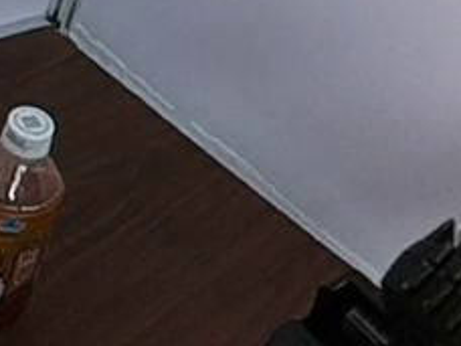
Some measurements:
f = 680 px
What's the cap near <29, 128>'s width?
3.0 centimetres
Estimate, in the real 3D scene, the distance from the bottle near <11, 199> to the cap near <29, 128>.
4.8 centimetres
